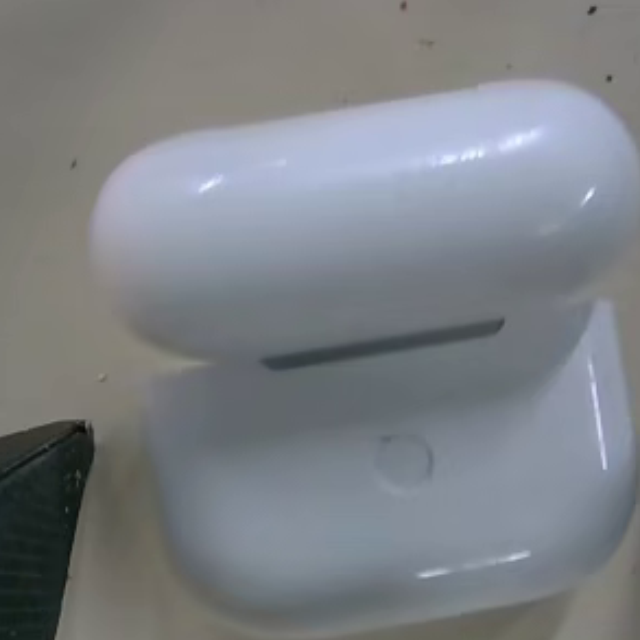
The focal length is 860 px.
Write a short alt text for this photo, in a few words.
Open white earbud case seen from behind
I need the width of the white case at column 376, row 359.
About 5.1 centimeters.
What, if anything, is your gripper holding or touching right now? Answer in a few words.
Nothing that can be seen
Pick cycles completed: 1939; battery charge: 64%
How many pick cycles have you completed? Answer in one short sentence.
I have completed 1939 pick cycles.
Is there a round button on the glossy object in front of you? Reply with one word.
Yes
